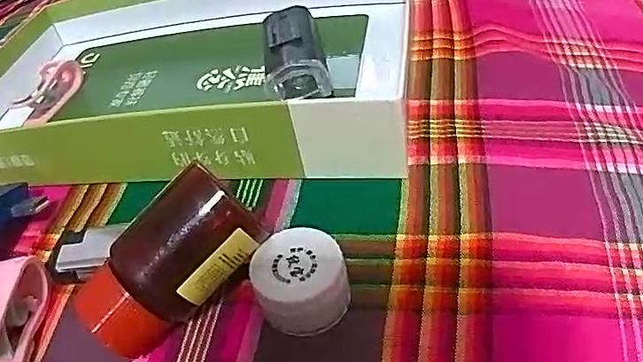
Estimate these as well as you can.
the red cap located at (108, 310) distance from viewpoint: 14 centimetres
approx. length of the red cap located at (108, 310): 3 centimetres
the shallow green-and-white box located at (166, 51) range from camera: 29 centimetres
